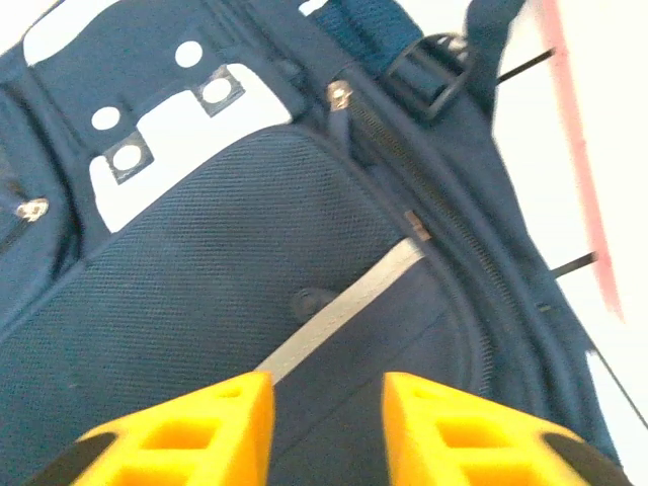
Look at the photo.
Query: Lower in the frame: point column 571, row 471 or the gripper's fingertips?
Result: Point column 571, row 471.
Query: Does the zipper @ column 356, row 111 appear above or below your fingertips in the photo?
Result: Above.
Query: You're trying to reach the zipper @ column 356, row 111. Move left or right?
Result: Right.
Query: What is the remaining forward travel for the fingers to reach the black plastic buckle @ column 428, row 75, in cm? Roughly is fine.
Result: 12 cm.
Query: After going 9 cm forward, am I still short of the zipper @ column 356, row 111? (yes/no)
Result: Yes.
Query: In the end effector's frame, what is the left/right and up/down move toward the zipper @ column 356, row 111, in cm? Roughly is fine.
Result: 1 cm to the right, 5 cm up.
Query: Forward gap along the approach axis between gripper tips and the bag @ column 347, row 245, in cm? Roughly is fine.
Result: 7 cm.
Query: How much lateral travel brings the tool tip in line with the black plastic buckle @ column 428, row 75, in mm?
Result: 45 mm to the right.
